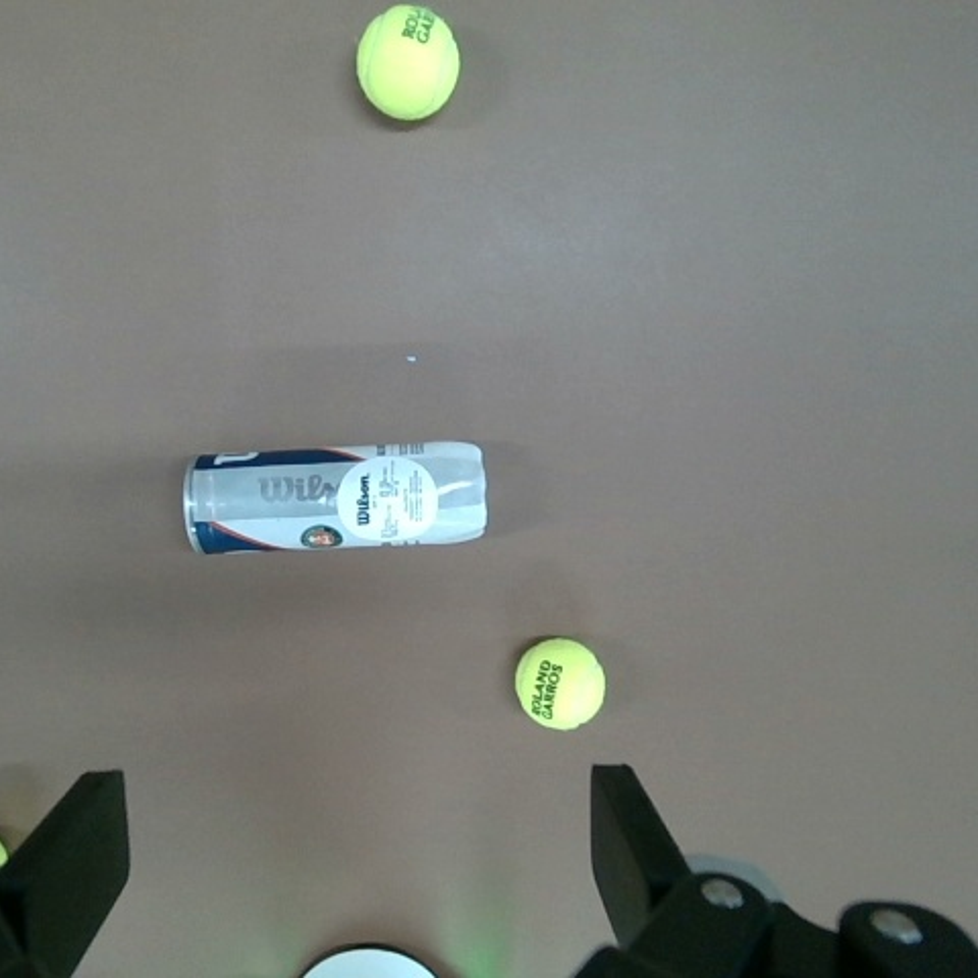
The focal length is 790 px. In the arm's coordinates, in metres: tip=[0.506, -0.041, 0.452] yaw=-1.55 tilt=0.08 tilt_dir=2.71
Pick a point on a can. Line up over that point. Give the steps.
Can: at (404, 494)
Where the gripper would land: (410, 473)
Error right in the image ≈ -0.004 m
Error up in the image ≈ -0.014 m
Image right, in the arm's axes = (cos(yaw), sin(yaw)) = (cos(-1.55), sin(-1.55)) = (0.021, -1.000)
Image up, in the arm's axes = (-sin(yaw), cos(yaw)) = (1.000, 0.021)
Move = error right × image right + error up × image up = -0.004 × (0.021, -1.000) + (-0.014) × (1.000, 0.021) = (-0.014, 0.004) m
Goal = tip + move = (0.506, -0.041) + (-0.014, 0.004) = (0.492, -0.037) m
Length of the move = √((-0.014)² + 0.004²) = 0.015 m
Lined up before the move (within 0.02 m)? 0.015 < 0.02, so yes
